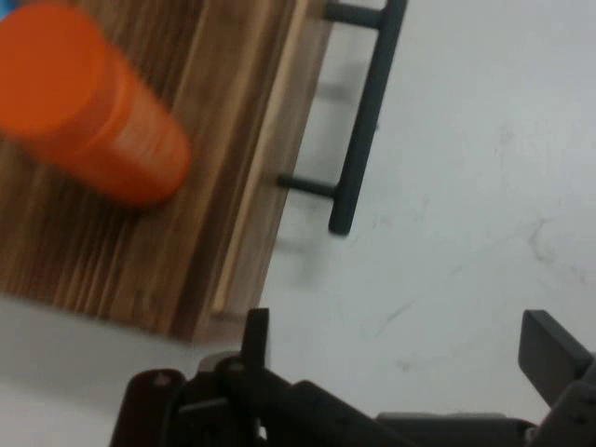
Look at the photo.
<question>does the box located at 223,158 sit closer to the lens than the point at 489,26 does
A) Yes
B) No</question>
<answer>A) Yes</answer>
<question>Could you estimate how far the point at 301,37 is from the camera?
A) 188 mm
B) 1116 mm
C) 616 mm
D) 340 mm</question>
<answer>D) 340 mm</answer>
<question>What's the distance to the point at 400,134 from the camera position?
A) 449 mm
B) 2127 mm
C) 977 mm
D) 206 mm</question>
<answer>A) 449 mm</answer>
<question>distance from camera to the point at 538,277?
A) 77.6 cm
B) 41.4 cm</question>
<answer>B) 41.4 cm</answer>
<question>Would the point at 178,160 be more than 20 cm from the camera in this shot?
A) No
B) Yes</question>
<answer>B) Yes</answer>
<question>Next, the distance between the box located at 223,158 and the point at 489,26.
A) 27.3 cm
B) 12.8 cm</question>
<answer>A) 27.3 cm</answer>
